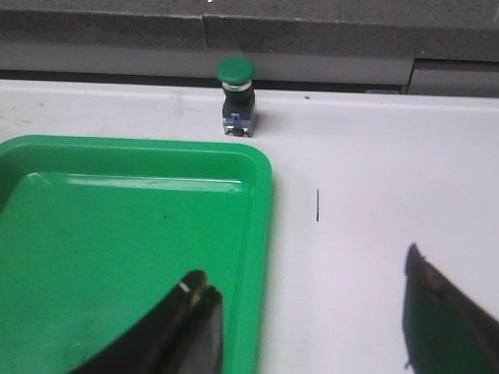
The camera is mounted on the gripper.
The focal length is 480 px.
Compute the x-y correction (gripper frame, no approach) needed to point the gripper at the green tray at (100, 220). Left: 18.1 centimetres; down: 12.3 centimetres.
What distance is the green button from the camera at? 46.4 centimetres.
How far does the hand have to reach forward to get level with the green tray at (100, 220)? 28.8 centimetres.
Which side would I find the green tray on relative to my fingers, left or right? Left.
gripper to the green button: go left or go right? Left.
